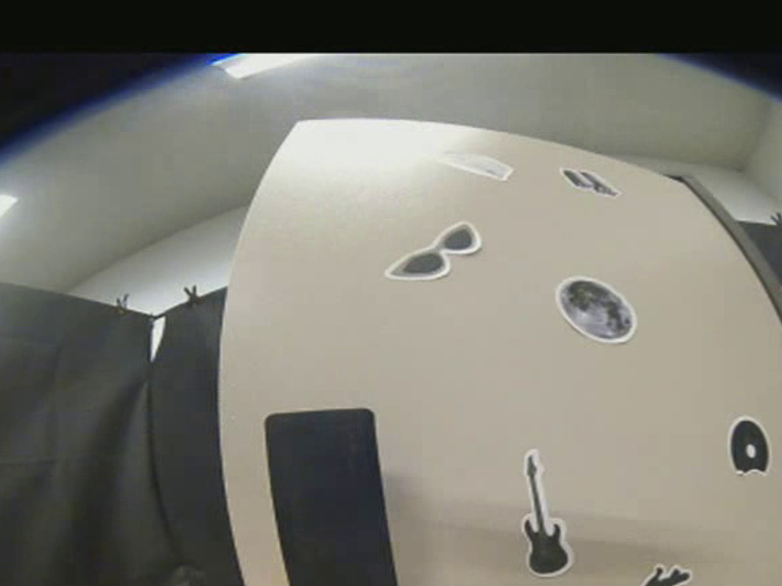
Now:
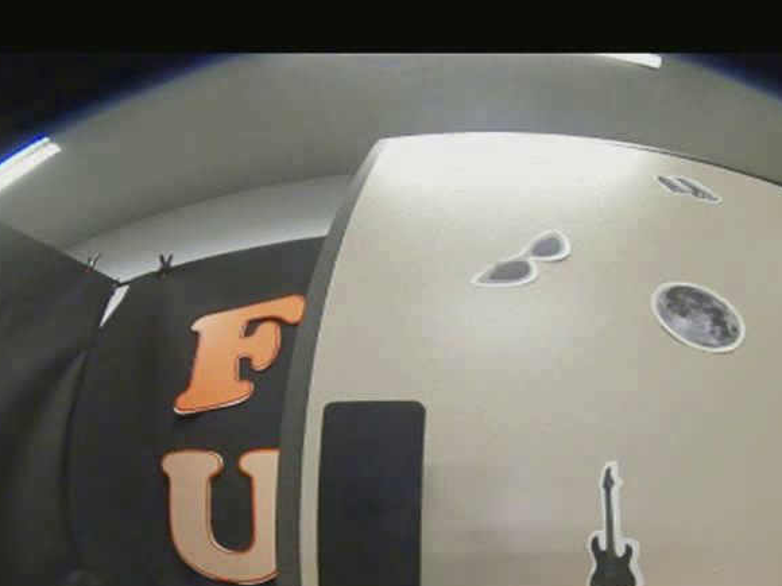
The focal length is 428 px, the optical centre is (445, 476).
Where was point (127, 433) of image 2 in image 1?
[203, 446]
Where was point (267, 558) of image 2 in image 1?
hidden
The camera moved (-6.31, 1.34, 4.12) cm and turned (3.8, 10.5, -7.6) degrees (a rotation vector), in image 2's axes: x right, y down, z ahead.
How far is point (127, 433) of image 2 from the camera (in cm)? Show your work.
Match in image 1: (203, 446)
Lens distortion: too large to triangulate
Depth ≈ 80.7 cm
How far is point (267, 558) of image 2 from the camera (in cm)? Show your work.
Match in image 1: hidden, so can't triangulate
Depth ≈ 89.2 cm
